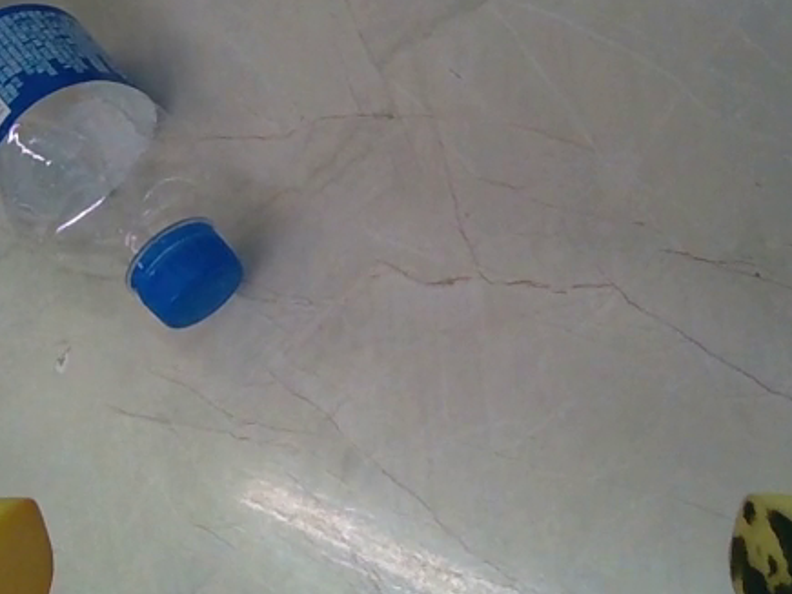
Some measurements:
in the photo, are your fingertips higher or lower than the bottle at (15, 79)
The fingertips are lower in the photo.
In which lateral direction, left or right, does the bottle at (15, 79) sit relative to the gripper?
For the bottle at (15, 79), it's left.
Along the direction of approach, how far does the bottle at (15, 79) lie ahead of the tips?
14.9cm from the fingertips.
